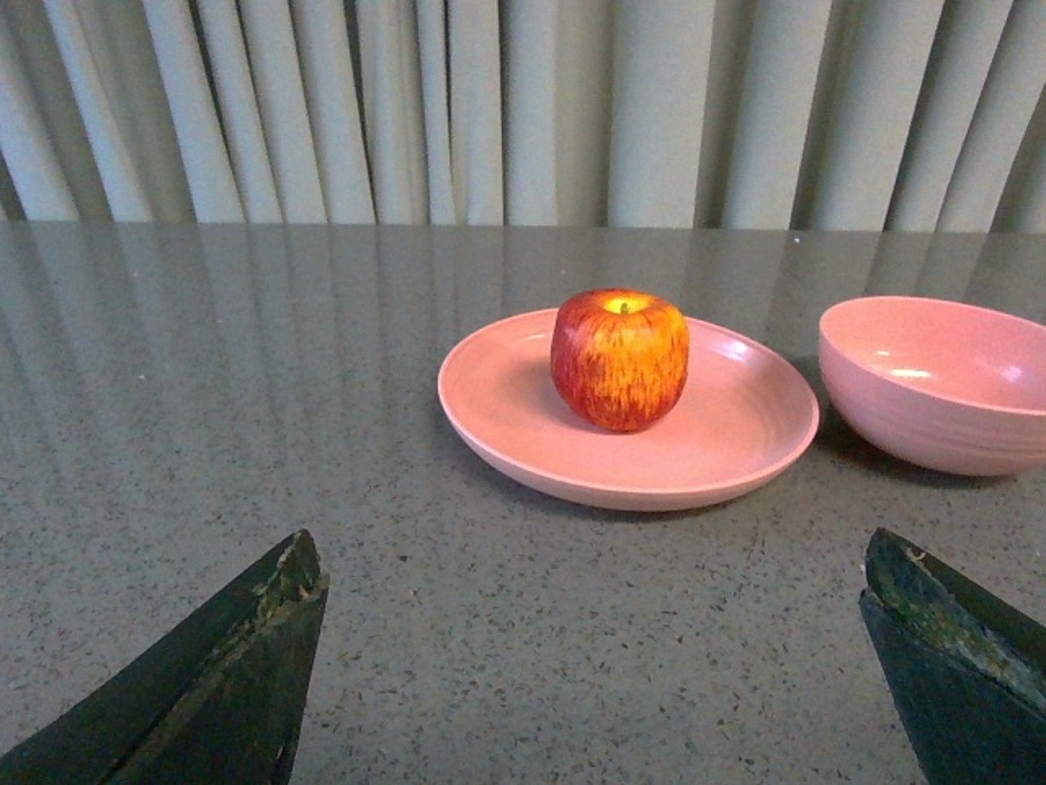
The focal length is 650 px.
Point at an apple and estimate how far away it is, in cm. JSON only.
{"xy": [618, 339], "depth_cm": 30.8}
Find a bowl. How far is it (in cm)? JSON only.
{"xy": [968, 368], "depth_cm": 36.7}
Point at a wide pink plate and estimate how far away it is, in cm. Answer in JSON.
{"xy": [742, 421], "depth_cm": 34.9}
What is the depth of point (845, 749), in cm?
19.8
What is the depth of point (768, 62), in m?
0.632
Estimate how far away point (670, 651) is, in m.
0.229
